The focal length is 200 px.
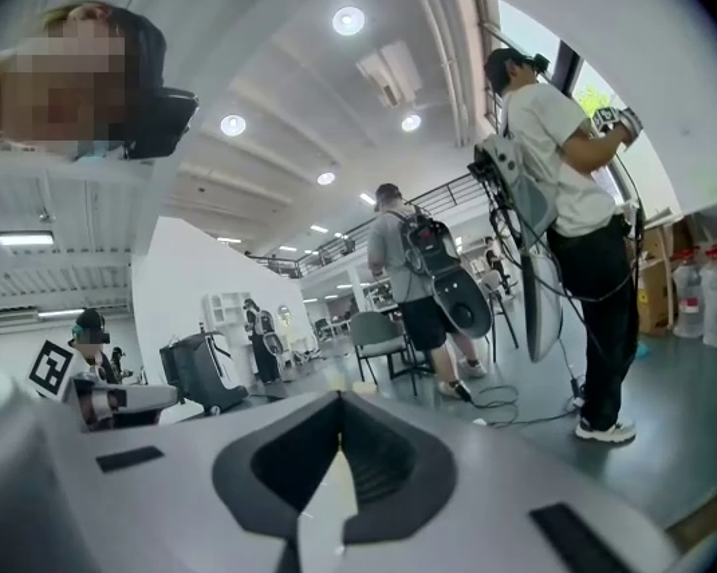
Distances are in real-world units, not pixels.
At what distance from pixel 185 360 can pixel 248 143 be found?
5893 millimetres

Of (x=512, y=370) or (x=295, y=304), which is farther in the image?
(x=295, y=304)

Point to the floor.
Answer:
(677, 431)

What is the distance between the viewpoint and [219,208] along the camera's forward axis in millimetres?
6369

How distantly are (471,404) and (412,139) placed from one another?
23.765ft

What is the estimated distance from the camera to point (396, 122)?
16.568ft

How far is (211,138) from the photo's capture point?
4089mm

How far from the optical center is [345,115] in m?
4.679

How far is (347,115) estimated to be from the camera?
185.20 inches

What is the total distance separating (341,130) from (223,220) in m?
5.727

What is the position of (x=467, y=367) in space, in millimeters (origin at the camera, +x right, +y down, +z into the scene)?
(955, 700, 1582)

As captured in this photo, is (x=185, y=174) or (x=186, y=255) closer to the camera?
(x=186, y=255)

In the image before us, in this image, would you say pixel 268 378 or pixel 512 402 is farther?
pixel 268 378

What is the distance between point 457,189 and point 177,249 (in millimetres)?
7113

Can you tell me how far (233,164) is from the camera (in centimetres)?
520.0

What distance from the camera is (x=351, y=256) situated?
6.837 meters

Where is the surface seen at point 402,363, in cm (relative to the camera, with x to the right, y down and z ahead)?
(55.0, 94.4, 235.9)

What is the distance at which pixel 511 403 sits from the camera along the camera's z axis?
95.1 cm
